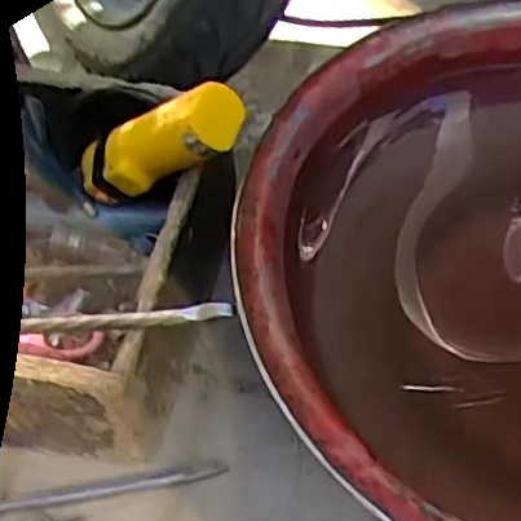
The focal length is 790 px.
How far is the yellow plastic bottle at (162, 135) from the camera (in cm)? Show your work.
Edges: (82, 184), (243, 103)
Actual size ≈ 10.9 cm
Apparent size = √((243 - 82)² + (184 - 103)²) = 180 px
Depth = focal length × actual size / apparent size = 790 × 10.9 / 180 = 47.8 cm
